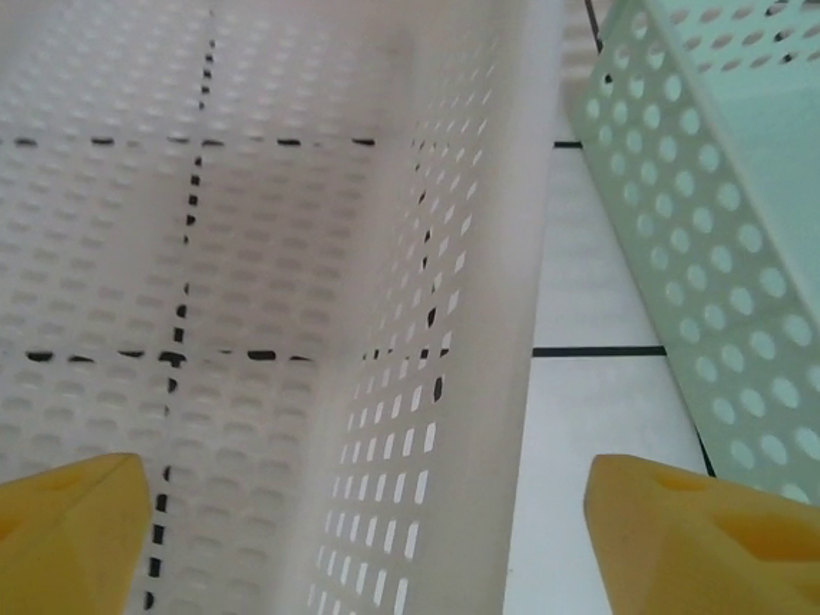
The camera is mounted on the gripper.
### Keeping the white basket located at 225,171 where it is, which way must the teal basket located at 697,121 be moved to reach it, right or left?
left

### To move toward the teal basket located at 697,121, should the gripper go up or down in the image?
up

